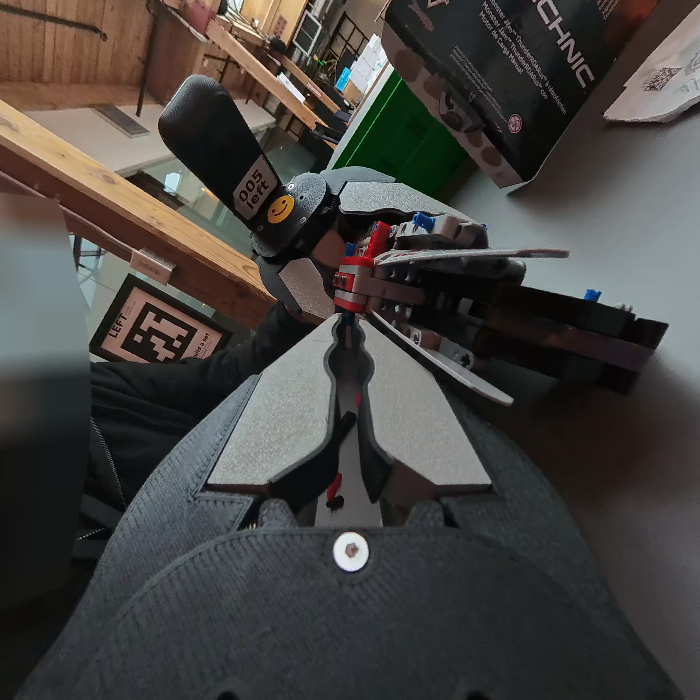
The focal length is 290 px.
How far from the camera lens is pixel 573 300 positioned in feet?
0.30

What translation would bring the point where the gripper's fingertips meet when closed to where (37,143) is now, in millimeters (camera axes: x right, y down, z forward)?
(-888, -572, 681)

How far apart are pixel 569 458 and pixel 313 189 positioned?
21.9 cm

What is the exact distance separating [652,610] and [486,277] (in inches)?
4.27

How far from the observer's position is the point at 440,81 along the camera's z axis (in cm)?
18.5

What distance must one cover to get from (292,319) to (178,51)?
5.96 m

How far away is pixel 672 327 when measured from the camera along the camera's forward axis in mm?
107

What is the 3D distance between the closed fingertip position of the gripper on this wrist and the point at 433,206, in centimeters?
8.4

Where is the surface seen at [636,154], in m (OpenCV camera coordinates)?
(0.149, -0.102, 0.153)

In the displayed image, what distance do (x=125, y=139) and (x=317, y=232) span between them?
15.613 ft

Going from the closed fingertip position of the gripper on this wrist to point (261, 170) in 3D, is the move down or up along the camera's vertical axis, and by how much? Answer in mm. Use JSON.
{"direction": "up", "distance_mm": 115}

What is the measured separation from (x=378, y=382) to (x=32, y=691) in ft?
0.27

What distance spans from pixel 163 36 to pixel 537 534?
6237 millimetres

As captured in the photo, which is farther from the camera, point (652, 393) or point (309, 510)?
point (309, 510)

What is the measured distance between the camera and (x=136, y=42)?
3661 mm

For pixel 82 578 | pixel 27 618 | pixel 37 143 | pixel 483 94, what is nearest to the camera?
pixel 483 94

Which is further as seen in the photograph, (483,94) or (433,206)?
(483,94)

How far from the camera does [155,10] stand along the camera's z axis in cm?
356.3

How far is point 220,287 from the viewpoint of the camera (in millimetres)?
1044

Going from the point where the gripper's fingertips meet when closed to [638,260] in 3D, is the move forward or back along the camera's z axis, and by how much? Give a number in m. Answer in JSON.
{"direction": "back", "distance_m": 0.025}

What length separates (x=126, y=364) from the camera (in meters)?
0.42

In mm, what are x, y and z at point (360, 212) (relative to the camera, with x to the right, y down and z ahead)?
(7, -89, 190)

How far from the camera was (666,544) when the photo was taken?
0.08 metres

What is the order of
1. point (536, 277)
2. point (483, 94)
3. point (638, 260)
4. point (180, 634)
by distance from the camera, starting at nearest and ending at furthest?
point (180, 634) → point (638, 260) → point (536, 277) → point (483, 94)

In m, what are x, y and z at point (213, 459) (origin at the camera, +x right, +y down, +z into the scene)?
(-0.032, 0.026, 0.069)

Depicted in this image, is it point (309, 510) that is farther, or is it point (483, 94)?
point (309, 510)

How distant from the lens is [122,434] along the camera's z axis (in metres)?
0.35
